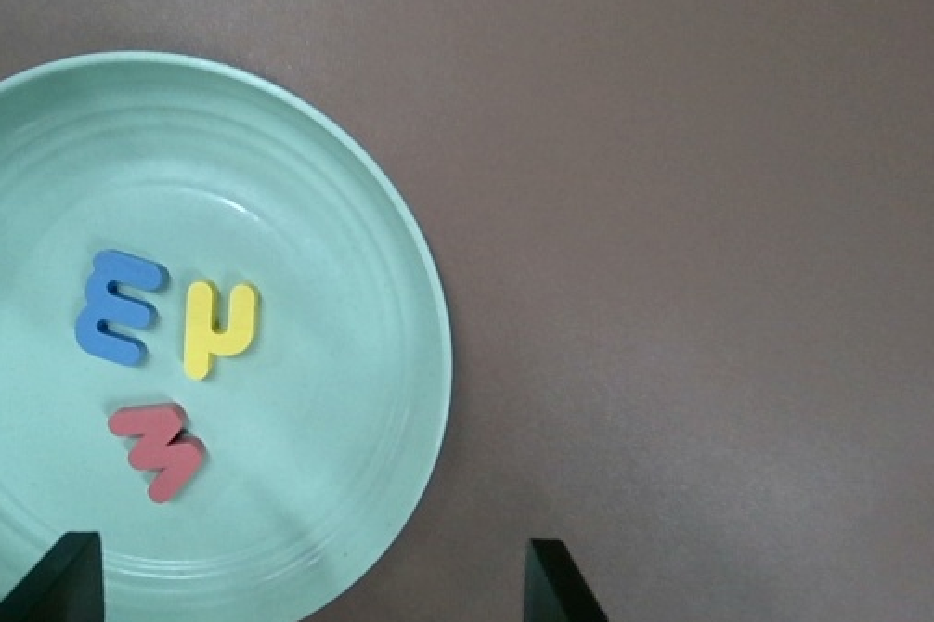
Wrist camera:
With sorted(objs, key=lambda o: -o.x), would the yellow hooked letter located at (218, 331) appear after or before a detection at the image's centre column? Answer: after
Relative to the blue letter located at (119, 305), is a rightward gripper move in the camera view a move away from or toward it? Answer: away from
